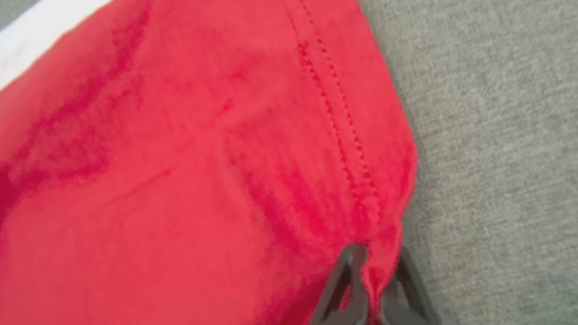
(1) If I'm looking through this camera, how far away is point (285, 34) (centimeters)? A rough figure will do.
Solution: 12 cm.
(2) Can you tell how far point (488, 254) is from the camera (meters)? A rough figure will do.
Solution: 0.09 m.
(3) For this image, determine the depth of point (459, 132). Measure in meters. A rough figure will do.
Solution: 0.10 m.
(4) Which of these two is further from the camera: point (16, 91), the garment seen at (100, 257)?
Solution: Point (16, 91).
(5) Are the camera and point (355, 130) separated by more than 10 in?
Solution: No.
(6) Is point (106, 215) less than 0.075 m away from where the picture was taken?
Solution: No.
